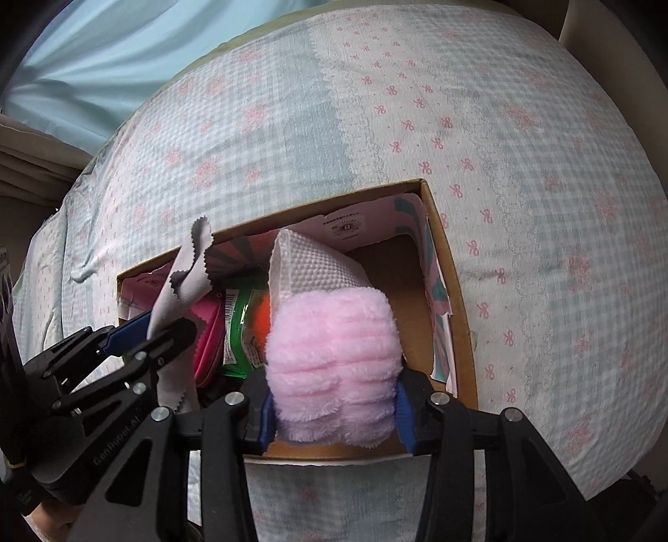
- How far from the pink fluffy cloth @ (332, 345) is the cardboard box @ (390, 262)? Use a full sentence.
- The cardboard box @ (390, 262) and the pink fluffy cloth @ (332, 345) are 5.8 inches apart.
- In the real world, how wide is the pink fluffy cloth? Tell me briefly.
- Width-wise, the pink fluffy cloth comes in at 2.0 inches.
- Depth check: which is nearer the camera, the green packet or the pink fluffy cloth? Use a full sentence.
- For the green packet versus the pink fluffy cloth, closer to the camera is the pink fluffy cloth.
- Tell me the distance from the camera to the cardboard box. Use a full sentence.
- Seen from the camera, the cardboard box lies at a depth of 8.9 inches.
